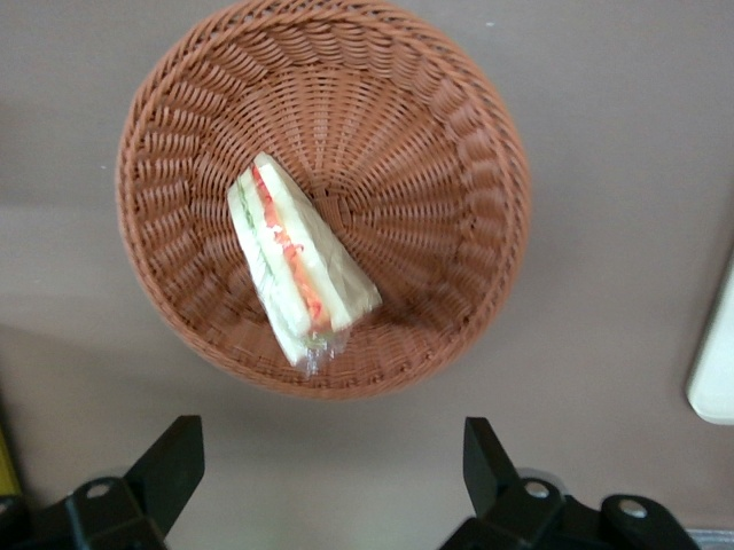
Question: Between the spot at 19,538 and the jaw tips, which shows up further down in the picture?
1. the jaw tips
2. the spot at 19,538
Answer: 2

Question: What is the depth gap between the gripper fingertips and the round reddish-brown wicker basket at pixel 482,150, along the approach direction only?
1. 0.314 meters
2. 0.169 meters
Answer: 2

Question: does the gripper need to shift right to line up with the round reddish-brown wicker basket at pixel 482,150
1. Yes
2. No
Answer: 1

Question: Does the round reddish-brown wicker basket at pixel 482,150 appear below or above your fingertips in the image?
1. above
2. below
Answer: 1

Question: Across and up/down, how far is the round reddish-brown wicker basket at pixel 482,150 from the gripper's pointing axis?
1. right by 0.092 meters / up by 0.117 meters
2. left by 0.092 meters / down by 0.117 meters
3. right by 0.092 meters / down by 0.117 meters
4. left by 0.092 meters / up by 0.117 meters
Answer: 1

